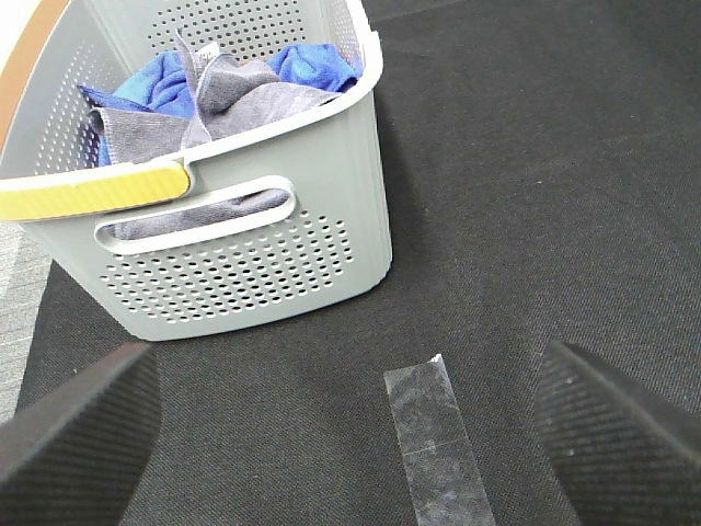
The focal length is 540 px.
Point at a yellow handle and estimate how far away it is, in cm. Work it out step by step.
Location: (93, 192)
Opposite edges: (91, 169), (97, 212)
Apparent size = √((97 - 91)² + (212 - 169)²) = 43 px
Actual size ≈ 2.5 cm
Distance = focal length · actual size / apparent size = 540 · 2.5 / 43 = 31.4 cm
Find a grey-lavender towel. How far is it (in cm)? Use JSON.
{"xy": [225, 98], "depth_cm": 45.2}
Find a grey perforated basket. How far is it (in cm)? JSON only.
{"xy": [253, 264], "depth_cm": 36.9}
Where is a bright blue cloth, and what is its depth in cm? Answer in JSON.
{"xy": [312, 65], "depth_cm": 50.7}
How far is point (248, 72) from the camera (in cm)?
47.1
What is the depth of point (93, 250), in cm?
33.9
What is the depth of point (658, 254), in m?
0.418
